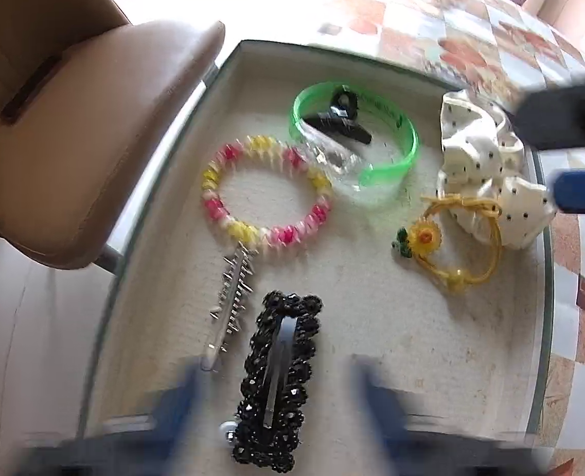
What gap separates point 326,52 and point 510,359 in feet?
0.715

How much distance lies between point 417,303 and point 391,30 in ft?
0.841

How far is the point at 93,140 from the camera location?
348 millimetres

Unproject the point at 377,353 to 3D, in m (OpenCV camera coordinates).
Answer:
(0.042, 0.055, 0.143)

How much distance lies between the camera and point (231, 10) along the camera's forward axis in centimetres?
63.6

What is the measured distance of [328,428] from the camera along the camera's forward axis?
130 millimetres

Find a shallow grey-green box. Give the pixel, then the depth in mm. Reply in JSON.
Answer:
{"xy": [544, 340], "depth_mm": 120}

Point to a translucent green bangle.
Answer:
(399, 134)

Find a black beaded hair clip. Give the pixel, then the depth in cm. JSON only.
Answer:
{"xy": [279, 381], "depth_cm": 12.2}

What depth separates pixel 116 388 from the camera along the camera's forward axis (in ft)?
0.409

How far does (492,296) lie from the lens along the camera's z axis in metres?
0.155

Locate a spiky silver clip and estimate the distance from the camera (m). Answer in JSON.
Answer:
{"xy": [231, 299], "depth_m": 0.145}

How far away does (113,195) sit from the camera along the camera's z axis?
0.343 metres

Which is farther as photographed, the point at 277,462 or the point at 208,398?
the point at 208,398

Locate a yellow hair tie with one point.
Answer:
(461, 237)

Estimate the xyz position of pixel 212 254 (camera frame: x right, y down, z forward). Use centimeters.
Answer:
(-4.1, 0.8, 16.0)

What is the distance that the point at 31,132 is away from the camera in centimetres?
36.5

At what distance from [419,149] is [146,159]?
338 mm

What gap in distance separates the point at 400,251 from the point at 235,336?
0.309ft

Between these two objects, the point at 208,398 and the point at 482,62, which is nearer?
the point at 208,398

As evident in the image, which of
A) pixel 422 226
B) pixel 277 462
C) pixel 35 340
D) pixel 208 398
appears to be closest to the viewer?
pixel 277 462

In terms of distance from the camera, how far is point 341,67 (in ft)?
0.614
